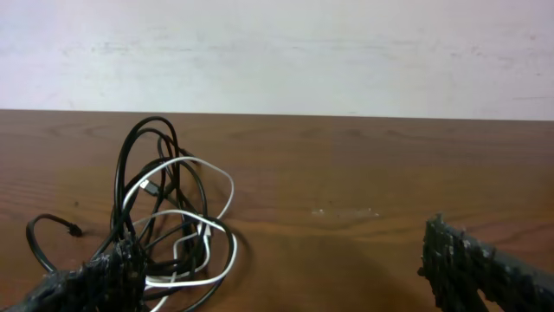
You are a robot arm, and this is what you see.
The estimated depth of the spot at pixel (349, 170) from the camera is 0.43m.
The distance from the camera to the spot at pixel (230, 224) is 0.34m.
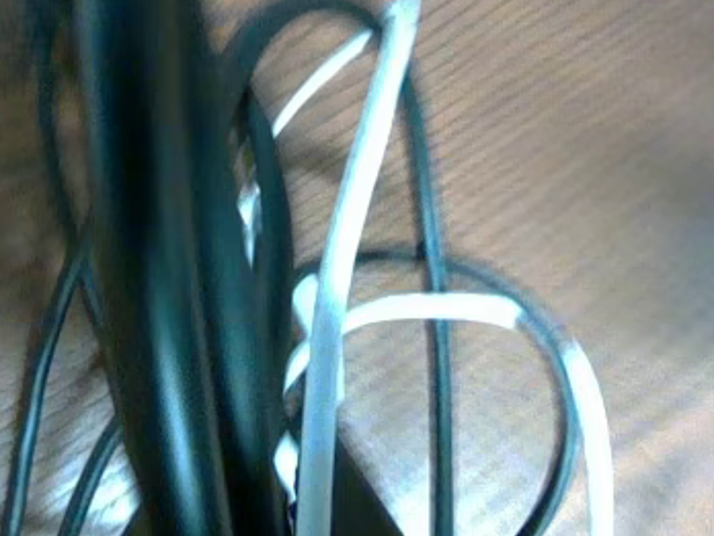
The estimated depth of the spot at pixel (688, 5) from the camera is 0.24m.
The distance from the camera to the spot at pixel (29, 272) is 0.16m.
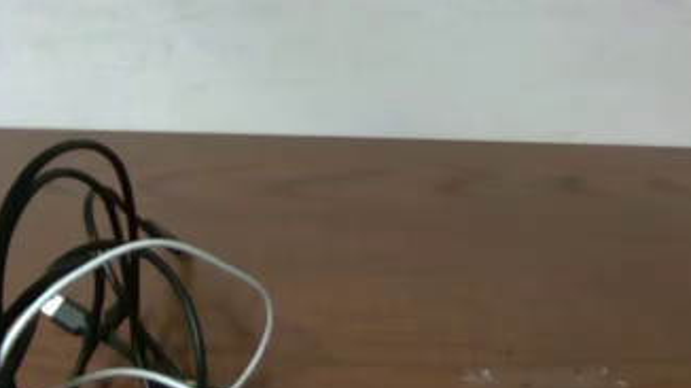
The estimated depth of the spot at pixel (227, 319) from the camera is 0.40m.
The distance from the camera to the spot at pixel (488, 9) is 0.57m.
